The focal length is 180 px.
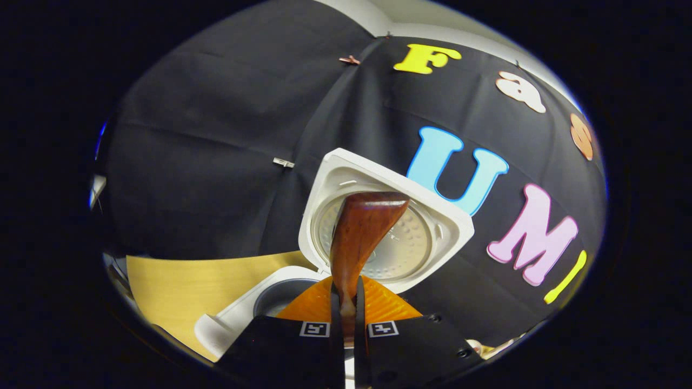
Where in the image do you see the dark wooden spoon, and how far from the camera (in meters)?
(361, 232), 0.084 meters

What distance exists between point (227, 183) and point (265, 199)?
0.241 metres

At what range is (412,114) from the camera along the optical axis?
53.7 cm

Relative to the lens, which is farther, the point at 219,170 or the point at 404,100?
the point at 219,170

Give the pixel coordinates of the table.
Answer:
(189,283)

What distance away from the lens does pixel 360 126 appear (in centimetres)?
61.3

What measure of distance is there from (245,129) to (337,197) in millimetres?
761

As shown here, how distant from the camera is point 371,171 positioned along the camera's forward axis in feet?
0.652

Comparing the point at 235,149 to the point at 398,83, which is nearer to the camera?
the point at 398,83

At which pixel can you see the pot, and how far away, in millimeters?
(278, 296), 233 millimeters

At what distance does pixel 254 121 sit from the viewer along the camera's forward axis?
2.213 ft

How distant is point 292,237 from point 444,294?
69.0cm

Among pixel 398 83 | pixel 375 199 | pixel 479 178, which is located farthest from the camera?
pixel 398 83

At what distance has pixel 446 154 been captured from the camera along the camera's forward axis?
495 millimetres

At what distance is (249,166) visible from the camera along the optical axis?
0.740 metres

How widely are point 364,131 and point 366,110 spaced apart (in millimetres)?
109

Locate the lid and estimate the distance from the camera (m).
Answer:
(432, 216), 0.199 m

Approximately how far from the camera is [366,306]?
0.081m

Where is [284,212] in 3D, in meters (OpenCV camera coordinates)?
(-0.275, 0.070, 0.743)

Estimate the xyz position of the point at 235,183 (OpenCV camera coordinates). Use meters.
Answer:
(-0.562, -0.090, 0.755)

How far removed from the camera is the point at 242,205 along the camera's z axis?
2.630 ft
